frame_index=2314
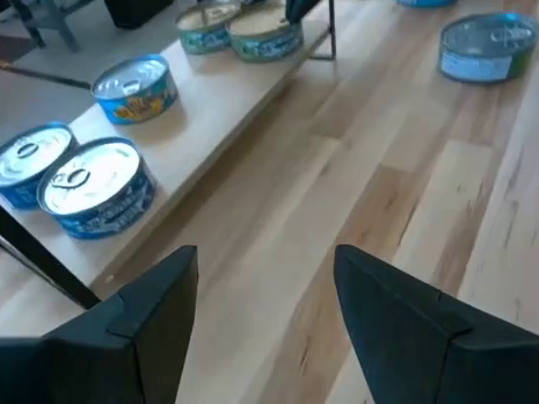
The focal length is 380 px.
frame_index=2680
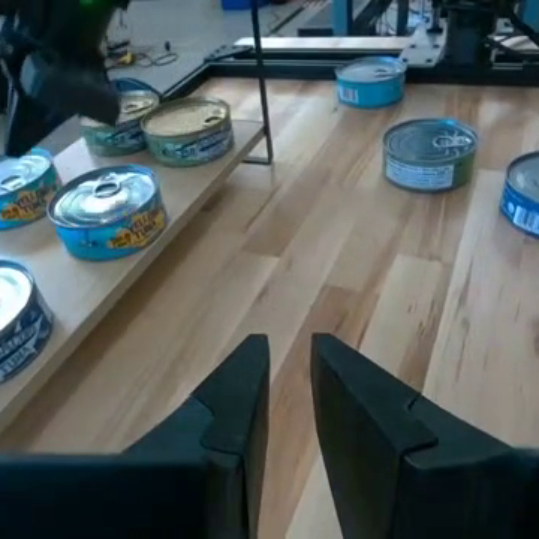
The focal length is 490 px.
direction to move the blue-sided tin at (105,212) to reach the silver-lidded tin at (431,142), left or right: right
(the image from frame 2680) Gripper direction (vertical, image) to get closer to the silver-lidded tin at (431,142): up.
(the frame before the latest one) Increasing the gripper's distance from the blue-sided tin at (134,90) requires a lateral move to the right.
